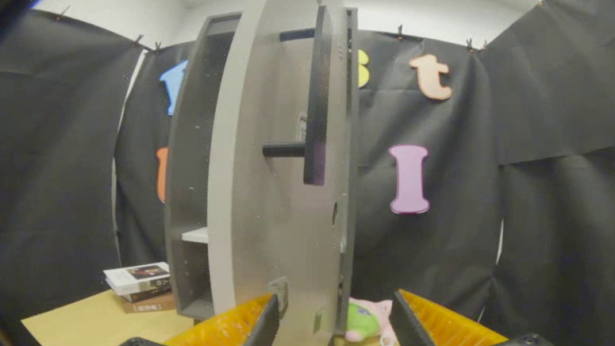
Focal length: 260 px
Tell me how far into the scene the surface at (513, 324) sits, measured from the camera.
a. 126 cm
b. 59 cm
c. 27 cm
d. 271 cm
b. 59 cm
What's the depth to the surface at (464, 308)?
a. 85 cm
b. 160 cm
a. 85 cm
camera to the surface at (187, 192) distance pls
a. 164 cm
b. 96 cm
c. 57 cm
c. 57 cm
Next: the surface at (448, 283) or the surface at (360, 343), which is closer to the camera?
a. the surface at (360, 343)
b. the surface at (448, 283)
a. the surface at (360, 343)
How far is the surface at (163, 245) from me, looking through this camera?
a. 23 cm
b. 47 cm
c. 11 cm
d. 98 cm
d. 98 cm
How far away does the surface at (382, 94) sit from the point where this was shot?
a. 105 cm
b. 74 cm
a. 105 cm
